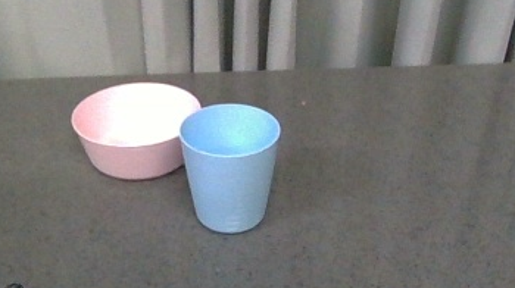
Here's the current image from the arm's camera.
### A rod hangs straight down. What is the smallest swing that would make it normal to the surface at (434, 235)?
0 deg

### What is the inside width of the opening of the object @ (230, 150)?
0.073m

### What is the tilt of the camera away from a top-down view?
59 deg

